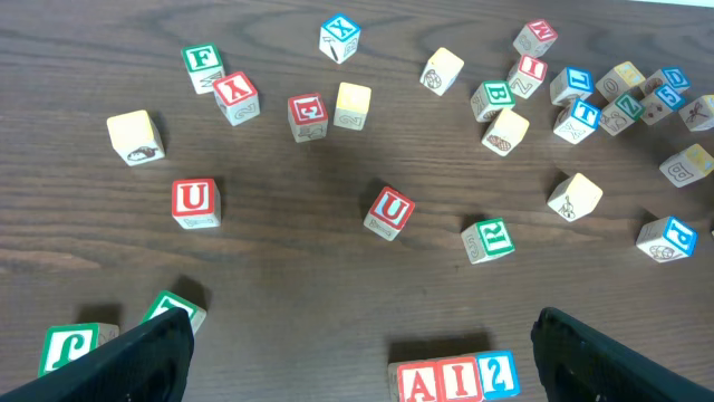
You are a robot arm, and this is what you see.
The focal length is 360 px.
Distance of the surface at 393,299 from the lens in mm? Approximately 302 mm.
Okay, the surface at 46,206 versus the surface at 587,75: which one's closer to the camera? I'd say the surface at 46,206.
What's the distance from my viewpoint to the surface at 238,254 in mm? I'd estimate 295 mm.
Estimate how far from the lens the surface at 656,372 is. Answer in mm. 62 mm, roughly.
